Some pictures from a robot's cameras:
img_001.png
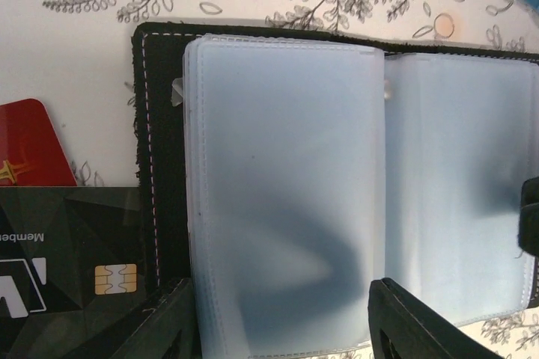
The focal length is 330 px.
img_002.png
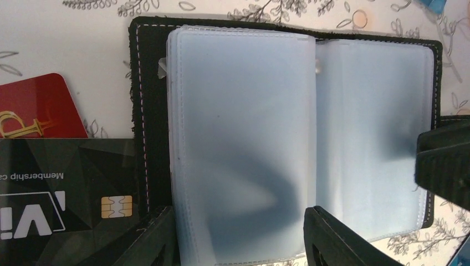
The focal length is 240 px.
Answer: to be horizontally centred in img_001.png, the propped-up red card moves right.
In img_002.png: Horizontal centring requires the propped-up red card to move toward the right.
